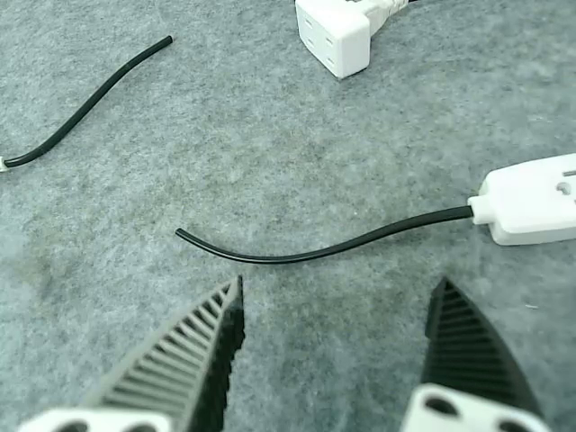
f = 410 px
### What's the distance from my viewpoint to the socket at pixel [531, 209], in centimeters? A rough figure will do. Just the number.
15

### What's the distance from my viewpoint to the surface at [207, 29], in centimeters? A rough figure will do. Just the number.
26

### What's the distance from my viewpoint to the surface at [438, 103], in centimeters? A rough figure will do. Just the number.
20

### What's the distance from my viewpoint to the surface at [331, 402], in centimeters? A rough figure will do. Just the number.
15

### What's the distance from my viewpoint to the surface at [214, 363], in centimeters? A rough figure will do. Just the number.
9

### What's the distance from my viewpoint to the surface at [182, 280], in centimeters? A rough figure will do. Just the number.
18

